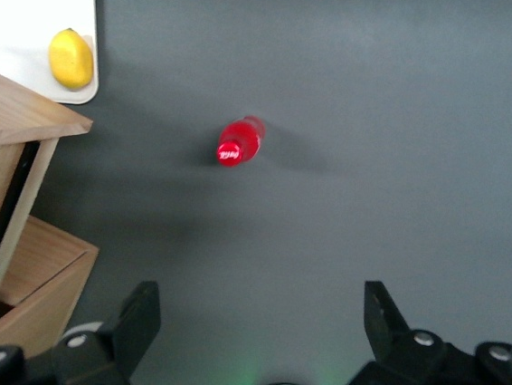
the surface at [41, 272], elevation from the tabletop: 11 cm
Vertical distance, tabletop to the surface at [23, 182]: 22 cm
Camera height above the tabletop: 56 cm
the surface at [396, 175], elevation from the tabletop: 0 cm
